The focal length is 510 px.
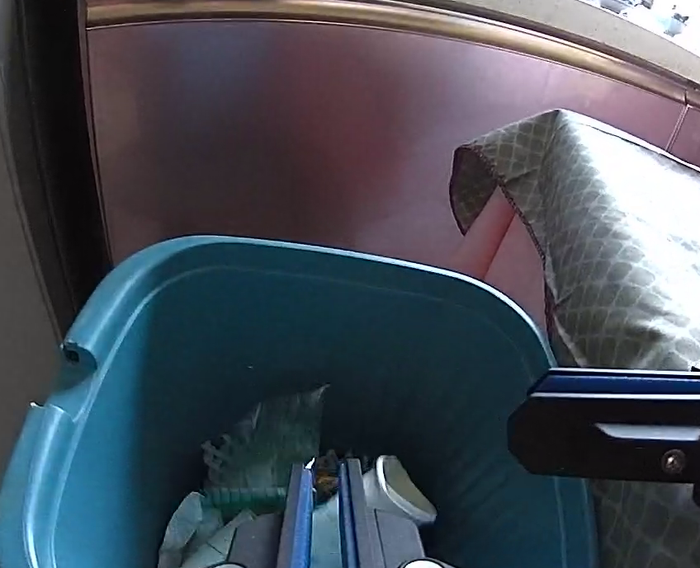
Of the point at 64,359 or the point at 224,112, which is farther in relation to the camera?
the point at 224,112

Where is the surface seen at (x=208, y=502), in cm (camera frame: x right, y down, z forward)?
(-7.9, 12.1, 25.7)

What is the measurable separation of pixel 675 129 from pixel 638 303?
593 mm

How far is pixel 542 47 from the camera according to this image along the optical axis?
1.498 feet

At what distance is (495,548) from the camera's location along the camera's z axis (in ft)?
0.66

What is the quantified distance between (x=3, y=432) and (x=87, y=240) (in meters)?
0.23

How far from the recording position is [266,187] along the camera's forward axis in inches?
18.85

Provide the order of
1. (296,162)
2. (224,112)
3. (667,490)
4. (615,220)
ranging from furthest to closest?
(296,162), (224,112), (615,220), (667,490)

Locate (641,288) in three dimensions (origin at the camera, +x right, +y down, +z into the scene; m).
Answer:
(0.114, -0.001, 0.175)

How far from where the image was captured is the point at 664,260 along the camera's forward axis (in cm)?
19.3

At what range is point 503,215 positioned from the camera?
1.199 ft

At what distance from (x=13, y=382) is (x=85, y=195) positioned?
194 millimetres

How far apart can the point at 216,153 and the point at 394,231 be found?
0.22 m

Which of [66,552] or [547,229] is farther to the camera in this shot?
[547,229]

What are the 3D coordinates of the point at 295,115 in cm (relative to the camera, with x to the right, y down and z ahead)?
(-4.6, -15.2, 43.7)

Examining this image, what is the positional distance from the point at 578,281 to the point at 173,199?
0.37 meters

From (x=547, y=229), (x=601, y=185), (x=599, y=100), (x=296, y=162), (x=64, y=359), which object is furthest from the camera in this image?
(x=599, y=100)

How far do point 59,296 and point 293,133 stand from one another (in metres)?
0.26

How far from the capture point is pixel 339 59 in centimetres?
41.2

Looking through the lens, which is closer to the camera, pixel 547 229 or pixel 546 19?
pixel 547 229

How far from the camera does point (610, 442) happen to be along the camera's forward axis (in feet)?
0.29

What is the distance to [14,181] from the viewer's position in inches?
11.63

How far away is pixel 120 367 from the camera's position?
18.9cm
